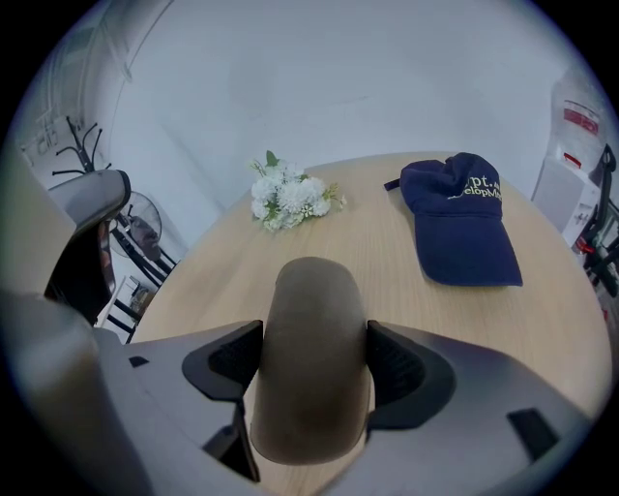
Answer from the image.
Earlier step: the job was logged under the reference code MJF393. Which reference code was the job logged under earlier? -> The job was logged under reference code MJF393.
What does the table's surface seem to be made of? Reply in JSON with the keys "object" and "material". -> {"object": "table", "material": "wood or wood-effect laminate"}
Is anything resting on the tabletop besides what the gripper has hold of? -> Yes, there is.
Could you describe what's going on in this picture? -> A gripper holds a smooth brownish-grey object with rounded ends over a light wooden table. A bunch of white flowers and a navy cap with yellow lettering sit on the table. Behind it is a plain pale wall, with a black coat stand and a fan off to the left.
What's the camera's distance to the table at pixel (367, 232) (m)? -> 0.233 metres.
